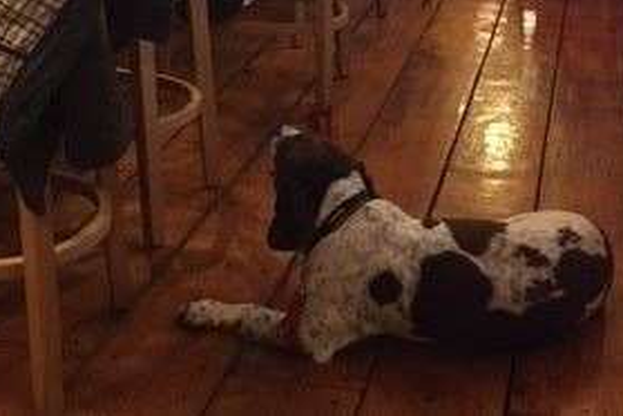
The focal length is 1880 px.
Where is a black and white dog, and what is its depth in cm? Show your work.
Position in the image: (411, 267)
Edge pixels: (193, 303), (608, 285)
Span in pixels = sqrt((608 - 193)^2 + (303 - 285)^2) = 415 px
Physical span ≈ 76.8 cm
Distance = focal length * physical span / span in pixels = 1880 * 76.8 / 415 = 347.9 cm
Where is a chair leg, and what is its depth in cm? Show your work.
Position in the image: (148, 144)
Edge pixels: (141, 41), (152, 247)
Span in pixels = sqrt((152 - 141)^2 + (247 - 41)^2) = 206 px
Physical span ≈ 40.9 cm
Distance = focal length * physical span / span in pixels = 1880 * 40.9 / 206 = 373.3 cm
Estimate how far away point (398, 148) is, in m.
4.482
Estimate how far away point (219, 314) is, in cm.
355.8
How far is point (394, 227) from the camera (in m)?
3.493
